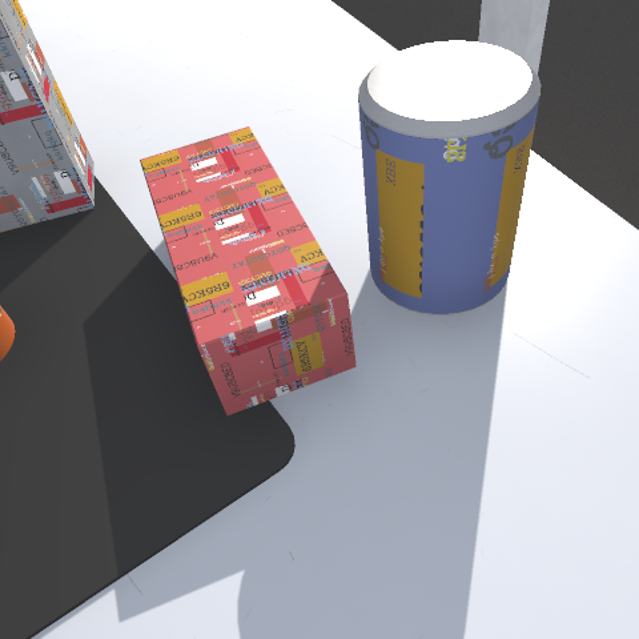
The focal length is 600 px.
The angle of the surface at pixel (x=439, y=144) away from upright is 1°.
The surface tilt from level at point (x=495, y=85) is 0°.
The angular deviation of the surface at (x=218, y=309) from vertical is 90°.
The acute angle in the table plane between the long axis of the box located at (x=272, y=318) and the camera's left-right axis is 69°.
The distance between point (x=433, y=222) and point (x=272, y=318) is 8.1 cm.
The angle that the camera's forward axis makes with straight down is 42°.
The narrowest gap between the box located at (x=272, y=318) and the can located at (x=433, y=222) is 3.0 cm.
